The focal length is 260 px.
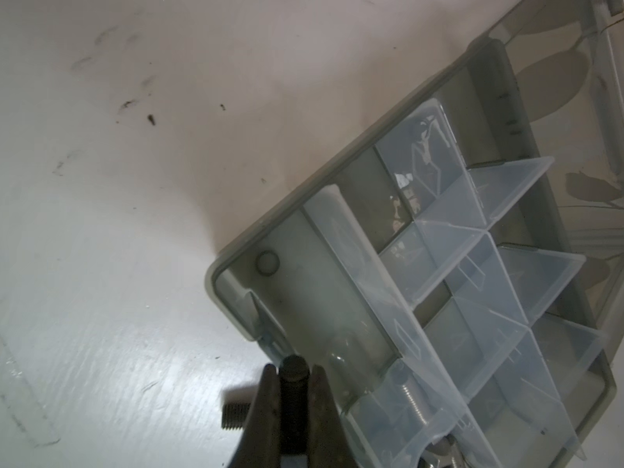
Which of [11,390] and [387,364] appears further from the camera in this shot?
[387,364]

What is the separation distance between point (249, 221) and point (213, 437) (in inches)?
5.17

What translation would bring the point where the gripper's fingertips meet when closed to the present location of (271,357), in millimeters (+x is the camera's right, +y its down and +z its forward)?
(-12, 3, 28)

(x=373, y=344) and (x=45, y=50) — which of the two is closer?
(x=45, y=50)

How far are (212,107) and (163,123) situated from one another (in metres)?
0.03

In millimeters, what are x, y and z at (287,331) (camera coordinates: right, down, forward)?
(-17, 60, 172)

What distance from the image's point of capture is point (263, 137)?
15.5 cm

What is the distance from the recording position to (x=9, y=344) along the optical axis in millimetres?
120

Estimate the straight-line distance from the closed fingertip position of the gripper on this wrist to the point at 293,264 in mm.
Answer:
81

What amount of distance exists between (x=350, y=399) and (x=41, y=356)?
0.19m

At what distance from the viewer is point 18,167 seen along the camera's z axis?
0.375 ft

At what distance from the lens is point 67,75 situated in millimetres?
118

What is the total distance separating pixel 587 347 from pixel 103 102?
13.87 inches

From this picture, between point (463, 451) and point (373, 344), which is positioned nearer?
point (373, 344)

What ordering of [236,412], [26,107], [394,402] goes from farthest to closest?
[394,402] > [236,412] > [26,107]

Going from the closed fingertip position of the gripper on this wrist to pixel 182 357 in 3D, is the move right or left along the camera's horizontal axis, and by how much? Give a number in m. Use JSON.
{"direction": "left", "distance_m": 0.071}

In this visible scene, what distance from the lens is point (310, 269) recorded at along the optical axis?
17.2 centimetres

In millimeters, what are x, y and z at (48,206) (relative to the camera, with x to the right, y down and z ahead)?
(-130, -13, 120)

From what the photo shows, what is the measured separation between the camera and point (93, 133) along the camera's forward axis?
0.406 feet

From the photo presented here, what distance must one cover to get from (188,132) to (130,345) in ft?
0.38

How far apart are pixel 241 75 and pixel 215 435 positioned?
20.8 centimetres

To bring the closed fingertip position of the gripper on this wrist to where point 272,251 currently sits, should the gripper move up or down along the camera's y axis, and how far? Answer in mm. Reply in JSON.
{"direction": "up", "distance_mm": 41}

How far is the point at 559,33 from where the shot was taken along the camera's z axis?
0.739 feet

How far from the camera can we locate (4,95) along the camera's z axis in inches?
4.33

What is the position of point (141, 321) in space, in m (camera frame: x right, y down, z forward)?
(-0.096, 0.046, 0.141)

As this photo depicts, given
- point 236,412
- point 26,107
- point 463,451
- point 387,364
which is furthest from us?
point 463,451

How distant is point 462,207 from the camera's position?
0.495 ft
